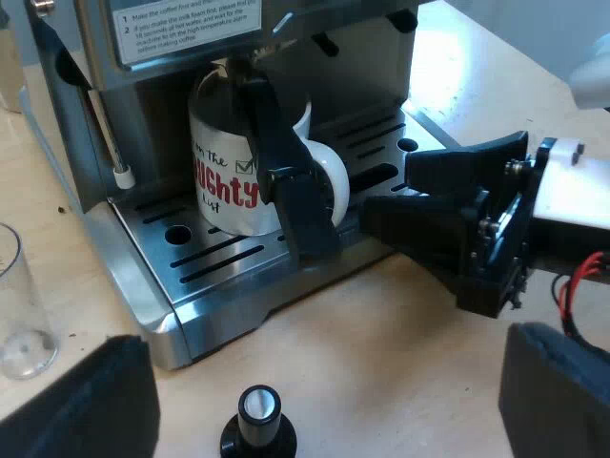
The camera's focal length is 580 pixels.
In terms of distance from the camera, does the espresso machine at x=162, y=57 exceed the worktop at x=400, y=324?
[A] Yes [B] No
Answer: [B] No
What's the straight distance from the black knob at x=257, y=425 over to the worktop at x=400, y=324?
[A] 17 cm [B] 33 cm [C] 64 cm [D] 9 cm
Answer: [A] 17 cm
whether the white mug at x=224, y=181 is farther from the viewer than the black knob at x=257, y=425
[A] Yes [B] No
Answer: [A] Yes
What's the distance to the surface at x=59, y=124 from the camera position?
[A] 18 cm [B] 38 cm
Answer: [B] 38 cm
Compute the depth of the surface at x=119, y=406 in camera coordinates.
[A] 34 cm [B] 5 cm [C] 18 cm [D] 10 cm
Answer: [D] 10 cm
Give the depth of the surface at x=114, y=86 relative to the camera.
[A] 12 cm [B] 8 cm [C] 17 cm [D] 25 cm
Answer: [D] 25 cm
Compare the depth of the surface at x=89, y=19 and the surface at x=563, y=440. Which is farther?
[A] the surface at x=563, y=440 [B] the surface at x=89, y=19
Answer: [B] the surface at x=89, y=19
